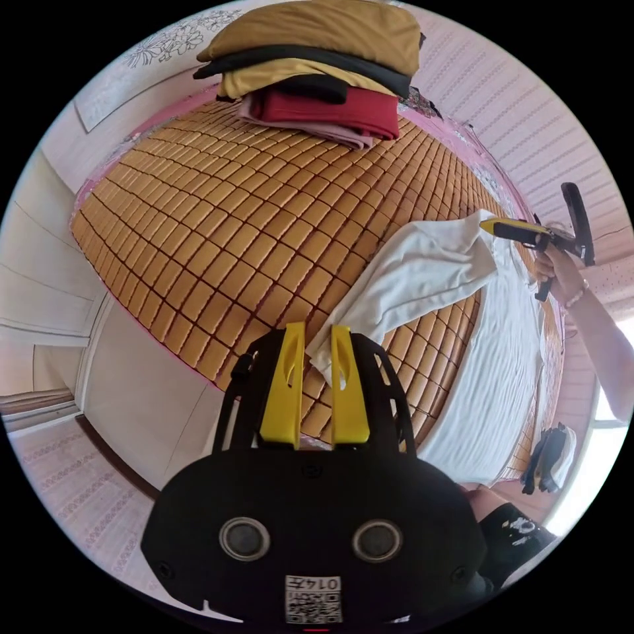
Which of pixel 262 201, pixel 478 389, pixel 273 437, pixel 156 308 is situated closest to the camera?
pixel 273 437

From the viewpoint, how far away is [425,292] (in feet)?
0.830

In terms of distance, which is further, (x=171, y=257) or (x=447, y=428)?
(x=447, y=428)

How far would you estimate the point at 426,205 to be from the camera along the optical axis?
0.299 meters

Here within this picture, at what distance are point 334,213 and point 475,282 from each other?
290 millimetres

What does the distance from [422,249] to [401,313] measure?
0.400 ft

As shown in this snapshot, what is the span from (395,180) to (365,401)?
1.358 ft

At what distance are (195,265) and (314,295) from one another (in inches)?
6.09

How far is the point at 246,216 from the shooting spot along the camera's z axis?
21.6 cm

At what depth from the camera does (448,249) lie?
0.929ft

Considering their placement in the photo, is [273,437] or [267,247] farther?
[267,247]

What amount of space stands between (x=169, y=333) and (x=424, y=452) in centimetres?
39.5

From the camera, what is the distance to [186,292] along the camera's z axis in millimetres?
189

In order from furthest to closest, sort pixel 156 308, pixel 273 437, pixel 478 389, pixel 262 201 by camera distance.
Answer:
1. pixel 478 389
2. pixel 262 201
3. pixel 156 308
4. pixel 273 437

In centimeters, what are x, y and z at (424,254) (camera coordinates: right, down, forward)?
(16.9, -11.1, 26.0)

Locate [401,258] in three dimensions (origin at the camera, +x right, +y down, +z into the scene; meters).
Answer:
(0.119, -0.094, 0.246)

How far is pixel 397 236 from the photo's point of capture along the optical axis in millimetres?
250

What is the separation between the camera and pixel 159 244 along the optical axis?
18.4 cm

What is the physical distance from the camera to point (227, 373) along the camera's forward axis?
0.628 feet

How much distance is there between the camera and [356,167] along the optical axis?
0.271m

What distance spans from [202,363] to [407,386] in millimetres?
265

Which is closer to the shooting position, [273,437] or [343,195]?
[273,437]

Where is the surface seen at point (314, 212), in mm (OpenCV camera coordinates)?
(-6, -155, 235)
